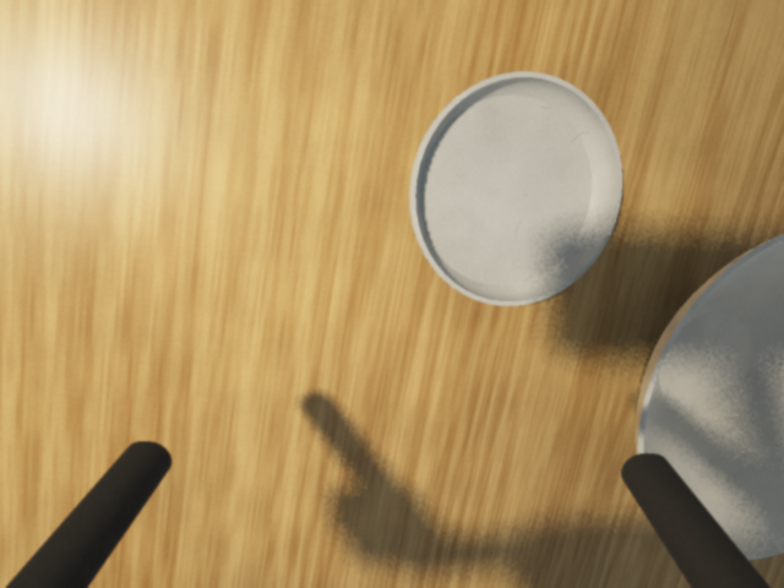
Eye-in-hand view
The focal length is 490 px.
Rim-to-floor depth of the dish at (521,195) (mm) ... 10 mm
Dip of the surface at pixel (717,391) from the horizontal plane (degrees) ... 0°
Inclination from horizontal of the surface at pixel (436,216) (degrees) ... 0°
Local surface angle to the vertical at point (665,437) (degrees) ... 50°
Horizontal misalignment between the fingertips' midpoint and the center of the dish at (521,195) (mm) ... 85 mm
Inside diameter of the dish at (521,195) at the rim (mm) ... 82 mm
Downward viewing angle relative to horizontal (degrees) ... 72°
